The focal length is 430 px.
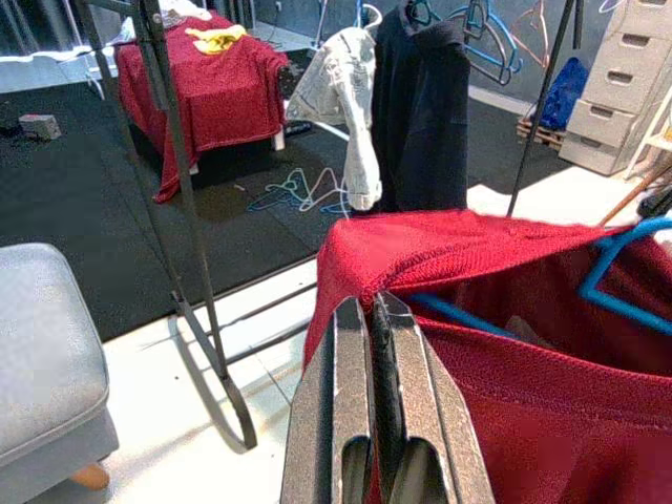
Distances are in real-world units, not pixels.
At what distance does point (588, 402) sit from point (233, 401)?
0.89m

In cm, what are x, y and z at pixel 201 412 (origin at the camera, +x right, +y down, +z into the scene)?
(-33.8, 39.2, 102.2)

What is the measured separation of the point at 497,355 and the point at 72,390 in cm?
75.6

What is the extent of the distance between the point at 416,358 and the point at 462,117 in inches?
29.81

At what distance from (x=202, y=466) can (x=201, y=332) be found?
0.992ft

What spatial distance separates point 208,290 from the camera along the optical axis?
0.79 meters

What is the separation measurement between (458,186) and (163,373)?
0.88 m

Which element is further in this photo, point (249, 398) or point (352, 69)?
point (249, 398)

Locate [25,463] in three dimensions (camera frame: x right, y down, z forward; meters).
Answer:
(-0.491, 0.332, 0.657)

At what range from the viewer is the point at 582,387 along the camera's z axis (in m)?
0.11

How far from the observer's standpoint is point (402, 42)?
786 mm

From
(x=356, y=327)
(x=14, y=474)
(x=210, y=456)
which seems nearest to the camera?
(x=356, y=327)

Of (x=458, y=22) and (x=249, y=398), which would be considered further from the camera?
(x=249, y=398)

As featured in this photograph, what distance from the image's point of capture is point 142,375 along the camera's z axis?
110.1 cm

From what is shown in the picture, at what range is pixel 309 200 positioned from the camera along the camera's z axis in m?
1.80

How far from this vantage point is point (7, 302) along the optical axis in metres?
0.81

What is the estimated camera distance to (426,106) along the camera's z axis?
774mm

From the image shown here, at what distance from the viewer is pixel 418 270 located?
11.4 centimetres

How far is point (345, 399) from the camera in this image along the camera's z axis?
2.76 inches

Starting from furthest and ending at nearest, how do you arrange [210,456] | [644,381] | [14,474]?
[210,456], [14,474], [644,381]

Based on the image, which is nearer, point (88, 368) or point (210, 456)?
point (88, 368)

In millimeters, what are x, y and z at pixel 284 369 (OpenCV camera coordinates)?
(-148, 314, 1119)

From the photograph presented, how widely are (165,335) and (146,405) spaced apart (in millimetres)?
228
